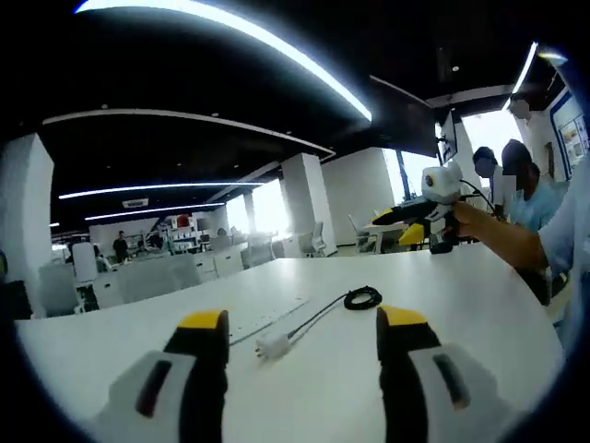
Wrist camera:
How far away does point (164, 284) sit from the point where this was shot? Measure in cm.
74.3 centimetres

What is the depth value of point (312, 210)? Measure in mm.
4431 millimetres

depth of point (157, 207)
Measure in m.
5.238 metres

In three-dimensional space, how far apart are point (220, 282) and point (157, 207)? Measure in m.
6.247 metres

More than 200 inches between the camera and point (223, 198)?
Yes

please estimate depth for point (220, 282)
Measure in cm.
83.4 centimetres

